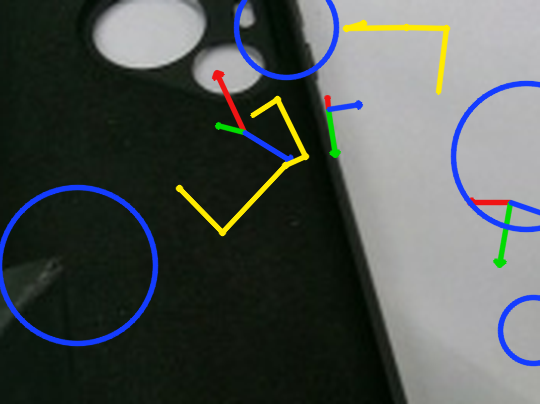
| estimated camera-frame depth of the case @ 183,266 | 13.8 cm |
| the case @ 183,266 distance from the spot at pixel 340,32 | 7.7 cm |
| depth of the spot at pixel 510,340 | 12.9 cm |
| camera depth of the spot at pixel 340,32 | 17.5 cm |
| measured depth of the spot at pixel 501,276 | 13.6 cm |
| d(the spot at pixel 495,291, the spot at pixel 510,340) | 1.1 cm |
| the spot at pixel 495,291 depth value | 13.5 cm |
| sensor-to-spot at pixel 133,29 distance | 17.7 cm |
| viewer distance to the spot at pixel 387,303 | 13.3 cm |
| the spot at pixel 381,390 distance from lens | 12.3 cm |
